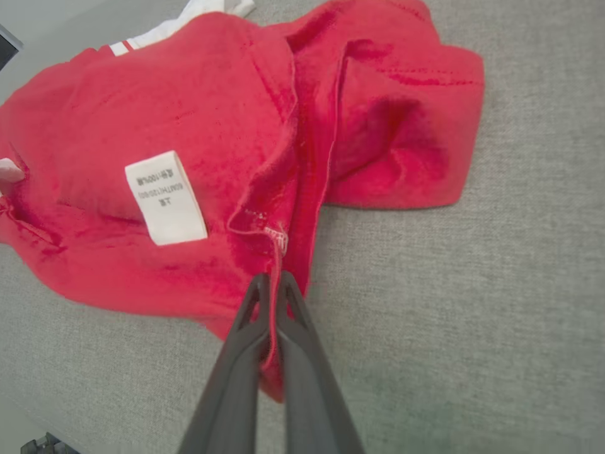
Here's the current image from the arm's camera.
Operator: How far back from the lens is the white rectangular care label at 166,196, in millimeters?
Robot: 127 mm
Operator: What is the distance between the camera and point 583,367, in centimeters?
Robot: 9.4 cm
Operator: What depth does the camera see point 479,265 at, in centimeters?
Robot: 11.3 cm
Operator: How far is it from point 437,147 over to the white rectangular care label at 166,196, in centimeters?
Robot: 10.6 cm
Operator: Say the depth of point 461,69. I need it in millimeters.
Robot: 126 mm
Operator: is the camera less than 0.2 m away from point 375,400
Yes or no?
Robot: yes
